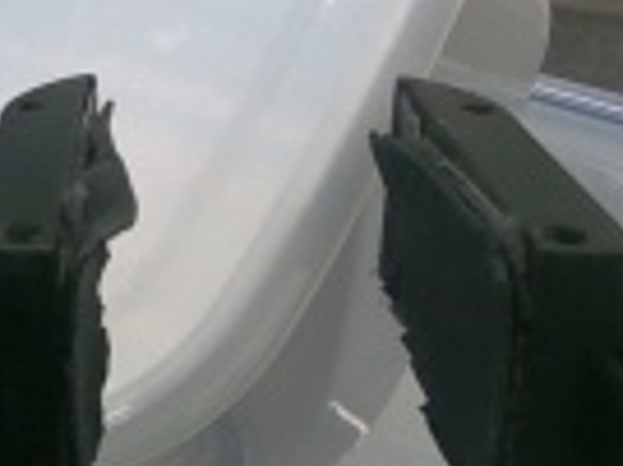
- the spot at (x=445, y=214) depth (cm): 9
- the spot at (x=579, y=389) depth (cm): 8
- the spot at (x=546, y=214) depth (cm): 8
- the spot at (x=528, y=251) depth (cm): 7
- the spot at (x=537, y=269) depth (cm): 7
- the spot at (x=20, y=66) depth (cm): 15
